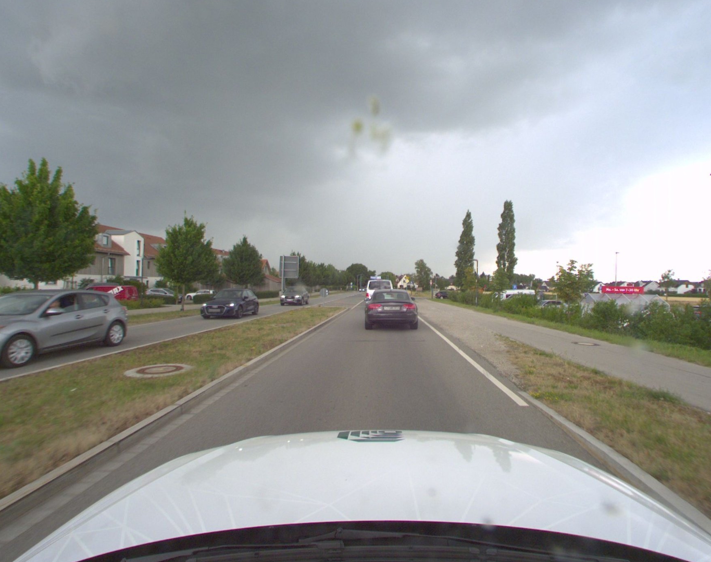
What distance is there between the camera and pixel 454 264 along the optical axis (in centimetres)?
7074

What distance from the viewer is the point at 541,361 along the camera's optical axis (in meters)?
8.03

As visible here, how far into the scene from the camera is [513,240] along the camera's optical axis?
67.7 metres

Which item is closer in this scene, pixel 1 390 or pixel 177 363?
pixel 1 390

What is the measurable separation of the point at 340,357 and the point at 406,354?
147cm

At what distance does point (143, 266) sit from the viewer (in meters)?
59.3

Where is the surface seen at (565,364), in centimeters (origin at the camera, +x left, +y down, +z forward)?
(-417, 164, 775)

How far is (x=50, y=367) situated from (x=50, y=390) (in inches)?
71.2

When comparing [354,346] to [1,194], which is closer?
[354,346]

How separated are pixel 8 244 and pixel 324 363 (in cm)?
1549

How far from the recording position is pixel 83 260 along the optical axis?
17.4m

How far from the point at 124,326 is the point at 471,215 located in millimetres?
65903

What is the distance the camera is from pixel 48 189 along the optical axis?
17162 mm

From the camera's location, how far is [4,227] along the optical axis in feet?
51.1

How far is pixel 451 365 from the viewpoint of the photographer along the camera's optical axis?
744 cm

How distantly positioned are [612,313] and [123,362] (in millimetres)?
19283

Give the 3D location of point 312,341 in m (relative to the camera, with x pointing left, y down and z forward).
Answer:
(1.14, 1.62, 10.73)

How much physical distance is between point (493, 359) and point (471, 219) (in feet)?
213

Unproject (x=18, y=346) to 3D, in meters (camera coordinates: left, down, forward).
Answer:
(6.31, 1.21, 7.58)

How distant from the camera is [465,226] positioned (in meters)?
69.7

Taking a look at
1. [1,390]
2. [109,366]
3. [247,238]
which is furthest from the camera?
[247,238]

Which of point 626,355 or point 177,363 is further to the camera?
point 626,355

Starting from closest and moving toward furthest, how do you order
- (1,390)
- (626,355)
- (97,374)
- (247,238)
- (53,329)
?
(1,390)
(97,374)
(53,329)
(626,355)
(247,238)
